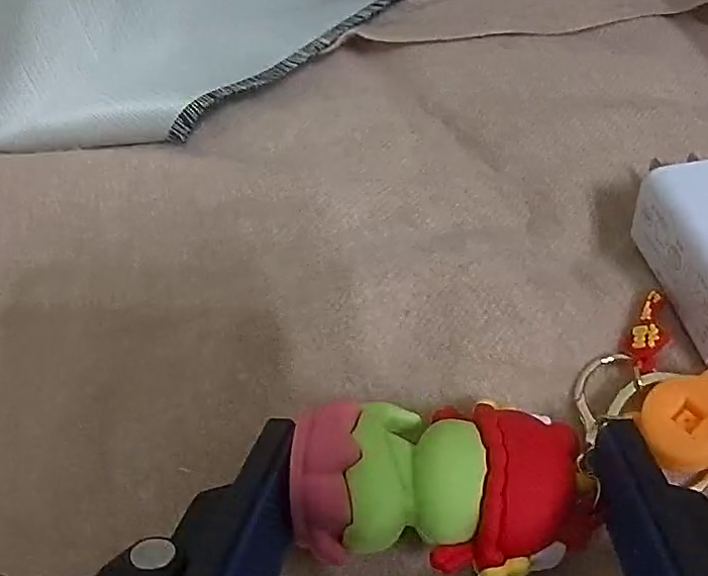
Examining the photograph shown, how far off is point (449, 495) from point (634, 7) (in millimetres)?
209

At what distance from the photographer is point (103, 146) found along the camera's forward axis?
0.201 metres

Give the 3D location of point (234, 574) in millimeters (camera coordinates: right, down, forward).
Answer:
(-18, 40, 80)

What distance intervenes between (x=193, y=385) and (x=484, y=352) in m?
0.070

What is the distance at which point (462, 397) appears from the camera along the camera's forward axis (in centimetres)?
13.6

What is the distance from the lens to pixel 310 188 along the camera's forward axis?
17.9 cm

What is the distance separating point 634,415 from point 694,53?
0.534 ft

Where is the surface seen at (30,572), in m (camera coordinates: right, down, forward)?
(-0.078, 0.065, 0.120)

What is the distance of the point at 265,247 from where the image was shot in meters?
0.168

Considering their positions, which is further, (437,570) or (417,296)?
(417,296)

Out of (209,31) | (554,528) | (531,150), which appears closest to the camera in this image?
(554,528)

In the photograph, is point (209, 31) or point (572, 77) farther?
point (209, 31)

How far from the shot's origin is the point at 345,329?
0.492 feet

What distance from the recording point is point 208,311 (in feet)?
0.516

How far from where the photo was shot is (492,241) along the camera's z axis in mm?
161

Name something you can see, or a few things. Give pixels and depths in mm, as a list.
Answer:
- toy keychain (428, 488): 104 mm

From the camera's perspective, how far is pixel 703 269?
121mm

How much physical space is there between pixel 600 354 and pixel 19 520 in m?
0.146
